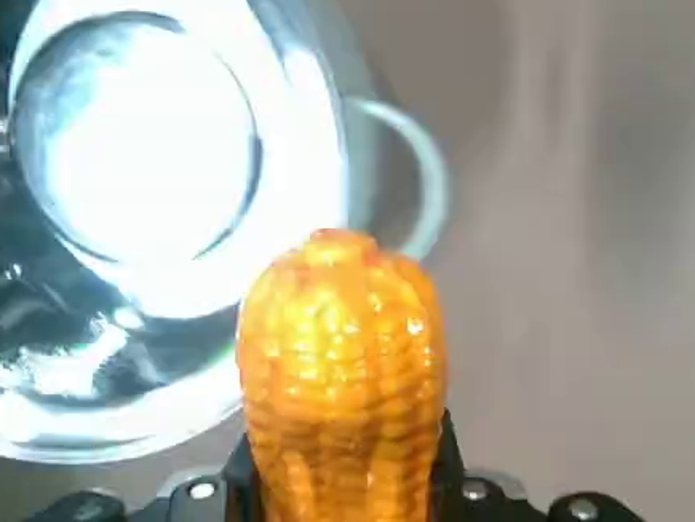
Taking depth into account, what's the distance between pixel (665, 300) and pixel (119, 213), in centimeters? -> 32.3
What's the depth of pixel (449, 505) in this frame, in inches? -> 4.2
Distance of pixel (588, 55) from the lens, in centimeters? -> 32.4
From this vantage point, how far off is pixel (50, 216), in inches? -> 14.5
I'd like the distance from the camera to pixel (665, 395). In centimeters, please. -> 36.9
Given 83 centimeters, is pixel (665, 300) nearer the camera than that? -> Yes
